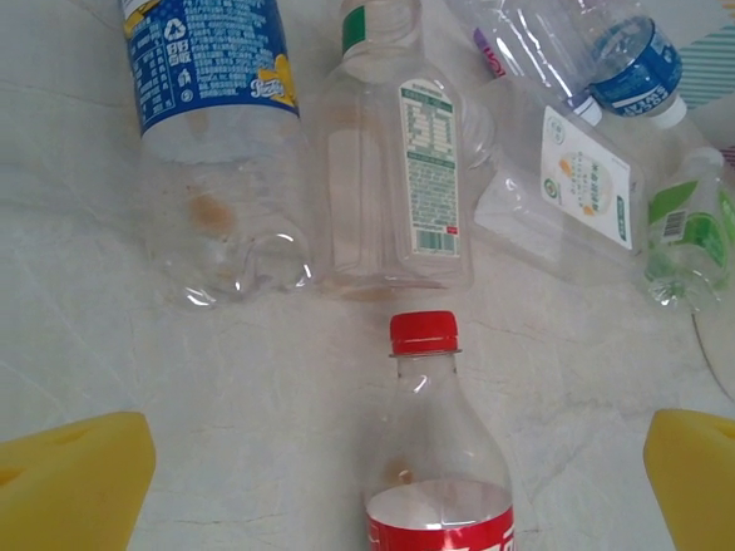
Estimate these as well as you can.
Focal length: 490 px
> Is the red-capped bottle @ <433, 452> within 5 centimetres of the gripper's line of approach? Return a boolean.
false
> Looking down the gripper's axis, how far ahead of the tips is the red-capped bottle @ <433, 452> (cm)?
7.8 centimetres
